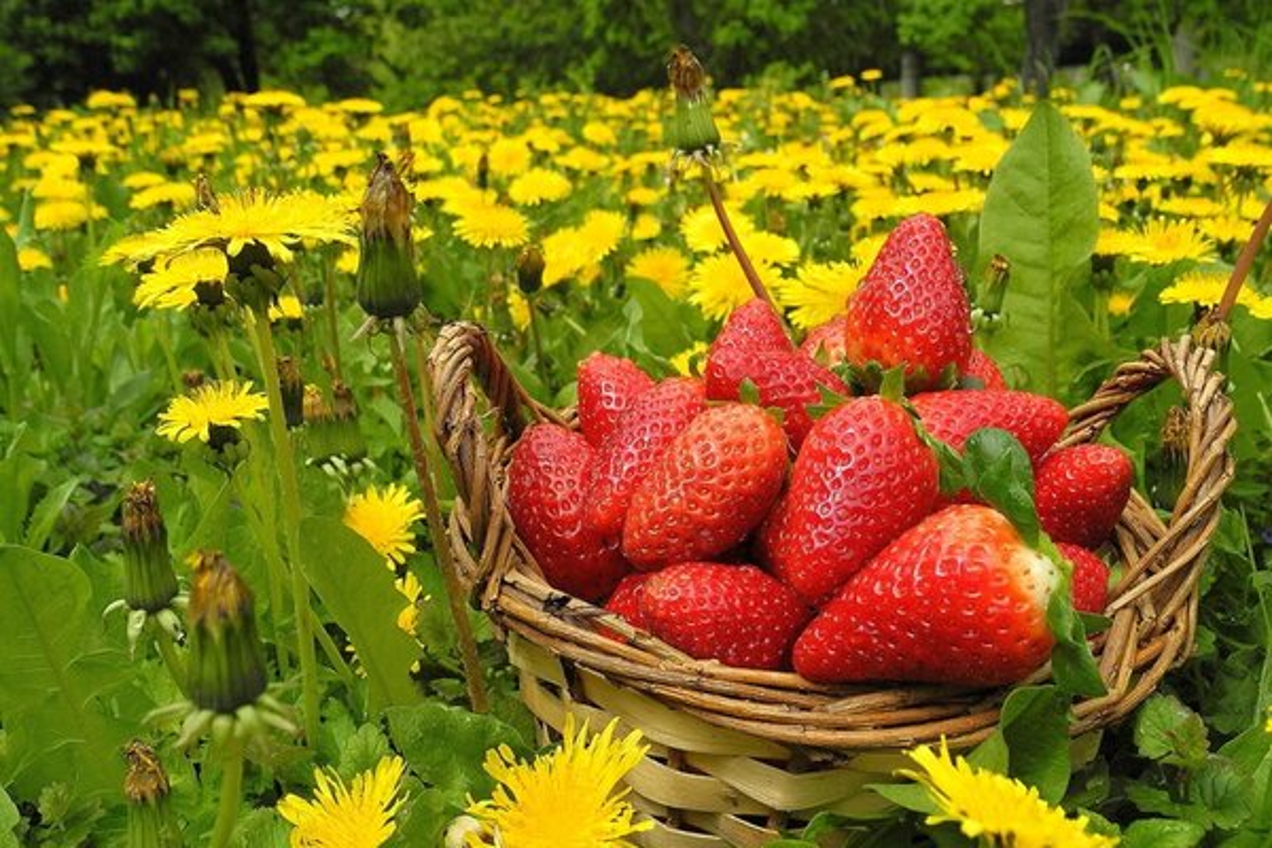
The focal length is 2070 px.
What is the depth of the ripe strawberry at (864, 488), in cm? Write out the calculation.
Edges: (767, 557), (917, 431)
Actual span ≈ 3.6 cm
Apparent span = √((917 - 767)² + (557 - 431)²) = 196 px
Distance = focal length × actual span / apparent span = 2070 × 3.6 / 196 = 38.0 cm
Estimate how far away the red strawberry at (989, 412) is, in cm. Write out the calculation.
Edges: (910, 400), (1066, 428)
Actual span ≈ 3.2 cm
Apparent span = √((1066 - 910)² + (428 - 400)²) = 158 px
Distance = focal length × actual span / apparent span = 2070 × 3.2 / 158 = 41.9 cm
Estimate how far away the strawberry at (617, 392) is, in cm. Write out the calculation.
Edges: (639, 367), (581, 432)
Actual span ≈ 1.9 cm
Apparent span = √((639 - 581)² + (432 - 367)²) = 87 px
Distance = focal length × actual span / apparent span = 2070 × 1.9 / 87 = 45.2 cm
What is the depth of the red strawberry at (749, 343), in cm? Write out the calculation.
Edges: (705, 390), (783, 323)
Actual span ≈ 2.2 cm
Apparent span = √((783 - 705)² + (390 - 323)²) = 103 px
Distance = focal length × actual span / apparent span = 2070 × 2.2 / 103 = 44.2 cm
